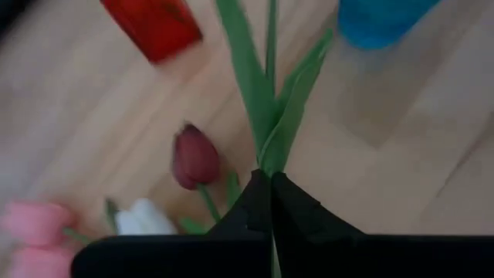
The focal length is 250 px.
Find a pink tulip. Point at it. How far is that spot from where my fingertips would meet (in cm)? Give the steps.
Where the fingertips would meet: pixel (271, 184), depth ≈ 11.0 cm
Pink tulip: pixel (35, 220), depth ≈ 20.5 cm
Forward = object depth − fingertip depth = 20.5 − 11.0 = 9.5 cm
Right of the fingertips ≈ -18.7 cm
Down from the fingertips ≈ 4.7 cm
Total distance = √(forward² + right² + down²) = √(9.5² + (-18.7)² + 4.7²) = 21.5 cm
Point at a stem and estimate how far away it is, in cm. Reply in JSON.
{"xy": [201, 188], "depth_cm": 19.0}
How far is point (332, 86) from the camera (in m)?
0.198
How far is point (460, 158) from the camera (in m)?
0.174
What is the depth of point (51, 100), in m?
0.238
